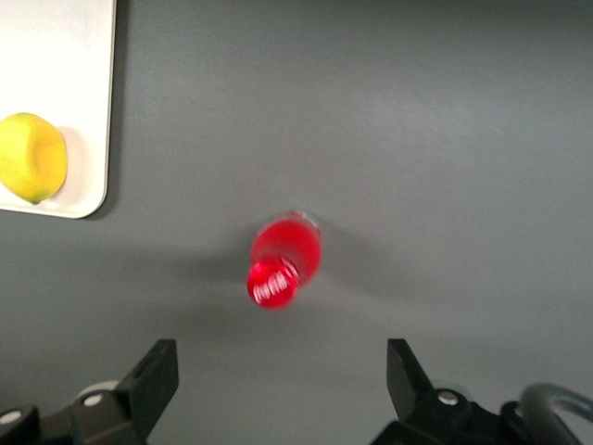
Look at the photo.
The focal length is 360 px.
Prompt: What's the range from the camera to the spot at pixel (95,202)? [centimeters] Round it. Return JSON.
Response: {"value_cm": 36}

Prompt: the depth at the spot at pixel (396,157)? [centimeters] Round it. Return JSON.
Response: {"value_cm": 34}

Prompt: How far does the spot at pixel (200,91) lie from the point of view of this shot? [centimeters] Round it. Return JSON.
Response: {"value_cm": 34}

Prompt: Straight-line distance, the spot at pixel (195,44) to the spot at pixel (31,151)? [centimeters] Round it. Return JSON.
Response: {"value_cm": 18}

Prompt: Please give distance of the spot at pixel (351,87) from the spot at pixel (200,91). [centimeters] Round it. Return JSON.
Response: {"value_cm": 14}

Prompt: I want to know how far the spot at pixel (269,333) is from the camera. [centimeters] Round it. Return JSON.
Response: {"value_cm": 37}

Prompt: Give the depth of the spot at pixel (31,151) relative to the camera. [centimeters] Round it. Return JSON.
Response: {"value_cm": 32}

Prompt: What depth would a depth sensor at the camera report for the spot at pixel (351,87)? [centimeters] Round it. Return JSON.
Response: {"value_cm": 33}

